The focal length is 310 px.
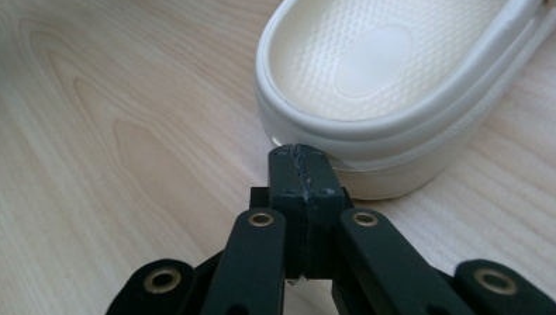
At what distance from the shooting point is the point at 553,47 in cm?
14.8

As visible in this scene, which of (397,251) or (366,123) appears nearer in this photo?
(397,251)

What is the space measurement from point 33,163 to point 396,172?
200 millimetres

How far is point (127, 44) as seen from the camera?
21.2cm

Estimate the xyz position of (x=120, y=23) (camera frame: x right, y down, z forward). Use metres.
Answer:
(-0.119, -0.102, 0.226)

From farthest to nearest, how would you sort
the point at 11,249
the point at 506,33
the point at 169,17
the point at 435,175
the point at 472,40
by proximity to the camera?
1. the point at 169,17
2. the point at 11,249
3. the point at 435,175
4. the point at 472,40
5. the point at 506,33

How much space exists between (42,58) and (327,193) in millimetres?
255

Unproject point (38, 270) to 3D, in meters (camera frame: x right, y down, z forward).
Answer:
(-0.116, 0.055, 0.144)

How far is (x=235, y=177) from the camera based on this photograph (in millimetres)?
147

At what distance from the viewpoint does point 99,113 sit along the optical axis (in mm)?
186

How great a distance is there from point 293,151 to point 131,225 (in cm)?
9.5

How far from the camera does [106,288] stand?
0.440 ft

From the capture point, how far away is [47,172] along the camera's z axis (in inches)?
6.78

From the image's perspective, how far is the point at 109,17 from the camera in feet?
0.761

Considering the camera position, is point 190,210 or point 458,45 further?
point 190,210

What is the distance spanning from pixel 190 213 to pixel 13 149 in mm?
136

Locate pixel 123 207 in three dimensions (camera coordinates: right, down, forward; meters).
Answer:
(-0.078, 0.025, 0.152)

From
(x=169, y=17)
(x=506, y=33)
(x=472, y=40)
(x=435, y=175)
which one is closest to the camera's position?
(x=506, y=33)

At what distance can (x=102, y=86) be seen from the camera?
0.645 ft

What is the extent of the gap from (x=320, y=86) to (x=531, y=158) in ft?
0.297

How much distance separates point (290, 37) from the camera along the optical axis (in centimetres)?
13.7

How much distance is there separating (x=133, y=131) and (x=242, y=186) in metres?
0.078

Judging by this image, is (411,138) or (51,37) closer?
(411,138)
